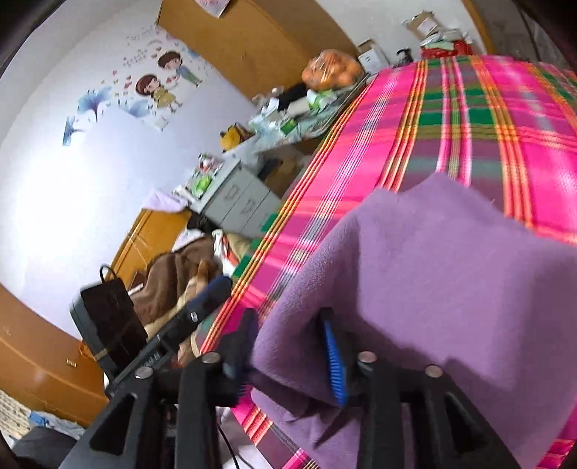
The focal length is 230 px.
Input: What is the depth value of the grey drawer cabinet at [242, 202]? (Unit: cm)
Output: 137
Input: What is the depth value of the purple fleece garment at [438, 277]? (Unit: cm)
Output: 12
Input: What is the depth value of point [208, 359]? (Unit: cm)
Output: 7
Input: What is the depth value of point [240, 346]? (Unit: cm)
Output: 8
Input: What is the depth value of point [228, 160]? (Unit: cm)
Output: 145
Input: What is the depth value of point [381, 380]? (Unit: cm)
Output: 6
